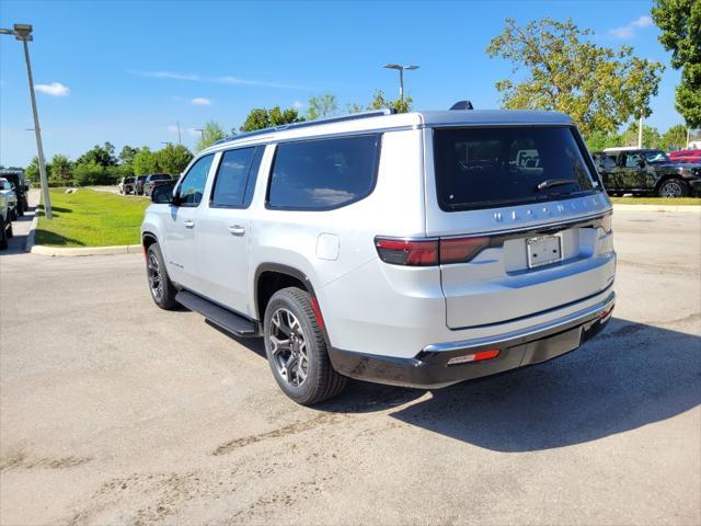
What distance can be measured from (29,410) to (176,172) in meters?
68.8

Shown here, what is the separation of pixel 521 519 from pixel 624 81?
2661cm

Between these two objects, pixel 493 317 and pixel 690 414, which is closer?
pixel 493 317

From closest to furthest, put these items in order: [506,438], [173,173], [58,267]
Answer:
1. [506,438]
2. [58,267]
3. [173,173]

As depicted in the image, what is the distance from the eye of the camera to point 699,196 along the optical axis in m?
18.8

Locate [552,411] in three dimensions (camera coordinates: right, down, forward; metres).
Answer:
(1.32, 0.97, 3.56)

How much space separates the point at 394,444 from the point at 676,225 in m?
12.5

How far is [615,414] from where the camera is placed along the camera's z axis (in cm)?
347

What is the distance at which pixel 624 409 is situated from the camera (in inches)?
140

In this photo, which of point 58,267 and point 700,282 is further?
point 58,267

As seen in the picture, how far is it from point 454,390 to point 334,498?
1521 millimetres

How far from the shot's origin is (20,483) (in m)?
3.00

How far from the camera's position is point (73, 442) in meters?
3.43

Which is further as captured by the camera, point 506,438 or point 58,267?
point 58,267

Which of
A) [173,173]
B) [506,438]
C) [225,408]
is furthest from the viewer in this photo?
[173,173]

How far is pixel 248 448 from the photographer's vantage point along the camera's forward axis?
3262 mm

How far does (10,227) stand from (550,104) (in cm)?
2273

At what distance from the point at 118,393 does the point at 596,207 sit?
364 centimetres

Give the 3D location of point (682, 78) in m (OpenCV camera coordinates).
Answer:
(17.76, -9.86, 29.22)

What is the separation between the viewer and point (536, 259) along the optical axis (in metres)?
3.06

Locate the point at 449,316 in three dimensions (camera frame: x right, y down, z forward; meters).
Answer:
(0.50, 0.27, 2.78)

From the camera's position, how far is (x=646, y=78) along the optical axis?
25.3 m

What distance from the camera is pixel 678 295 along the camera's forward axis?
20.9 feet
